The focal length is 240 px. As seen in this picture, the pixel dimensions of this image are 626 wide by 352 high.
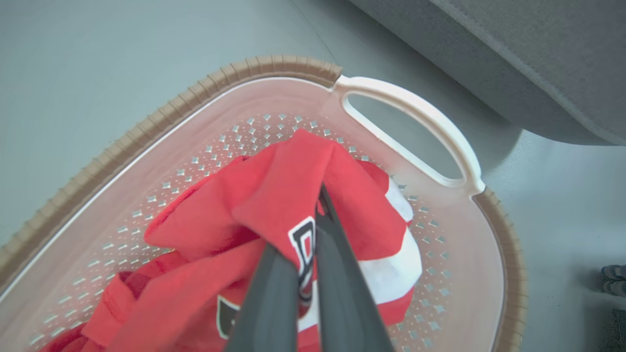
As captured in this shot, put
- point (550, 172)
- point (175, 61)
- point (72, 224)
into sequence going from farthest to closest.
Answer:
1. point (550, 172)
2. point (175, 61)
3. point (72, 224)

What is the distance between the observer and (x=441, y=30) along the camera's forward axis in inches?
10.62

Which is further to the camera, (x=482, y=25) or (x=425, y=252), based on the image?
(x=482, y=25)

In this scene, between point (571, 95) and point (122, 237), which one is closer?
point (122, 237)

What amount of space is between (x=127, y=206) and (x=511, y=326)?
24.3 centimetres

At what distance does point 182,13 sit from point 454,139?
398 millimetres

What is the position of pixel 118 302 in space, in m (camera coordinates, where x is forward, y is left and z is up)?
(0.155, 0.132, -0.091)

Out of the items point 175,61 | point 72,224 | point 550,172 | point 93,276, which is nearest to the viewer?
point 72,224

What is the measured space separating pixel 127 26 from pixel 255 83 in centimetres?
30.4

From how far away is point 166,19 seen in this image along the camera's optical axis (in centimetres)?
33.2

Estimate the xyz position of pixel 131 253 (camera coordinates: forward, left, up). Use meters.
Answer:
(0.183, 0.143, -0.067)

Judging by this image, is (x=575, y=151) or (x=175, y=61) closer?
(x=175, y=61)

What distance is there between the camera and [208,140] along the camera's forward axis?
0.18 metres

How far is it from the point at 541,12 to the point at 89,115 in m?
0.48

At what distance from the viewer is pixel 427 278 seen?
7.43 inches

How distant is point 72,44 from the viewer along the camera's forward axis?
0.974 ft

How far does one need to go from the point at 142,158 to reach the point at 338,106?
0.421 ft

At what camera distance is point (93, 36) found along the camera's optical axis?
30.5 cm

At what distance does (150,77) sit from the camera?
0.31 m

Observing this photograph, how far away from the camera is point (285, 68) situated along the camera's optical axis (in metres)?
0.15

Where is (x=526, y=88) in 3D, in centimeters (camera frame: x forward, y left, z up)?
(25.4, -23.3, 8.8)

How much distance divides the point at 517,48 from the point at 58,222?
38.5 centimetres

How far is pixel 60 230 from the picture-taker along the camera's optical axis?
121 millimetres
